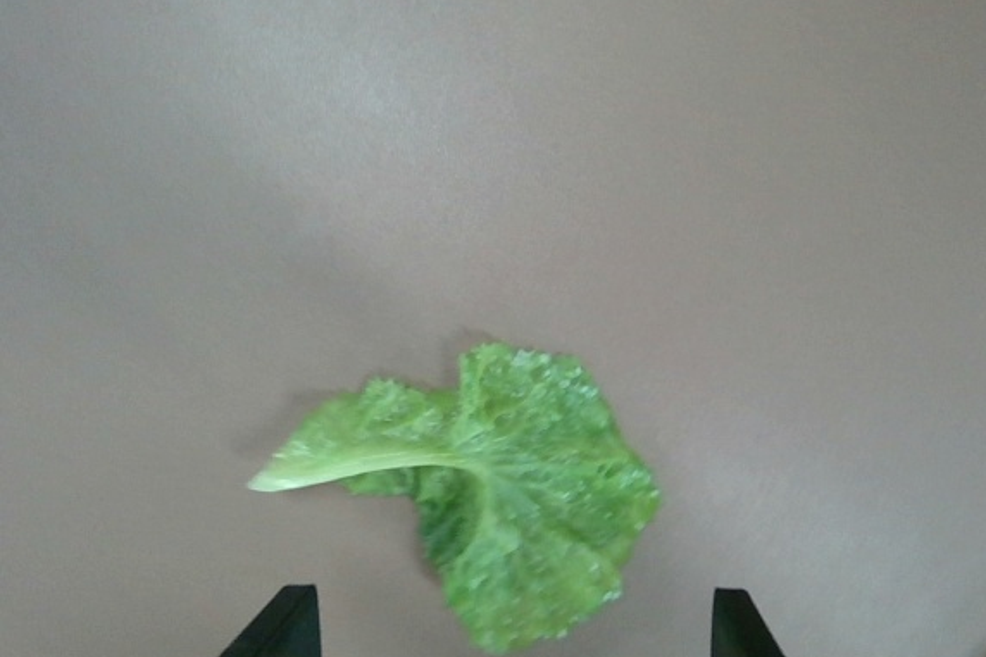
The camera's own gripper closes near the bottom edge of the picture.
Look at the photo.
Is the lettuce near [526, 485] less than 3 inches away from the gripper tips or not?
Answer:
No
